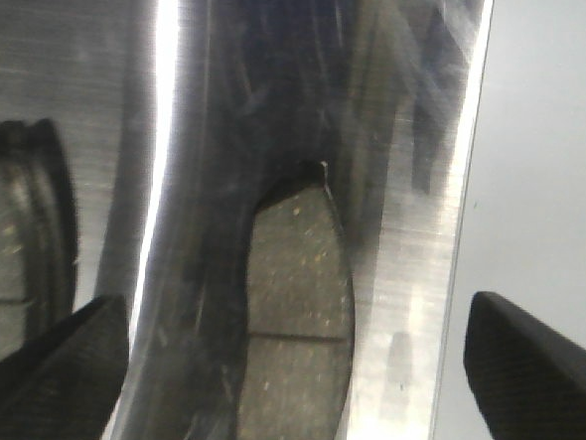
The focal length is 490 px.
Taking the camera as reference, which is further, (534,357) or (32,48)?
(32,48)

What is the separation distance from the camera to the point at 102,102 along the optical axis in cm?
18.0

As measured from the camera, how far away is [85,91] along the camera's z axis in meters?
0.18

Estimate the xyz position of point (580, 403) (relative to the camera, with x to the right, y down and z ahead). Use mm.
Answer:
(41, 26, 70)

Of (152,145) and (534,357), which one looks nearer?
(534,357)

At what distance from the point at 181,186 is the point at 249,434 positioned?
9.0 cm

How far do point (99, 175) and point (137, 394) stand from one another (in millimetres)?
81

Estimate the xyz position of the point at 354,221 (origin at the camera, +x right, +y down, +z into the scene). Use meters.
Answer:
(0.022, 0.001, 0.179)

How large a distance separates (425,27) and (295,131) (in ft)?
0.20

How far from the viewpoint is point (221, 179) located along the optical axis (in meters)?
0.18

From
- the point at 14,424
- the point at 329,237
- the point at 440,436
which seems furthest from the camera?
the point at 440,436

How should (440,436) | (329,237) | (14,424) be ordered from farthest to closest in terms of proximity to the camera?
(440,436)
(329,237)
(14,424)

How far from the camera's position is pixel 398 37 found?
17.8 centimetres

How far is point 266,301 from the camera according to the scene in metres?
0.17

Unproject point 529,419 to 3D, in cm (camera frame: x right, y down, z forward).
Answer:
(4.0, 3.4, 8.5)

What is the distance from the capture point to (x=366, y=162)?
0.18 m

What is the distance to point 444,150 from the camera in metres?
0.18

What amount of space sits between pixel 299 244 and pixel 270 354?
0.128ft

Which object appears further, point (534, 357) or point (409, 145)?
point (409, 145)

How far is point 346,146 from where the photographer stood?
0.585 feet

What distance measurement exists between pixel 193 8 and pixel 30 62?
6.2 cm

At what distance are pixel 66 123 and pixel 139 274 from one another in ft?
0.20

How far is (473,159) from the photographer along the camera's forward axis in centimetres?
18.5
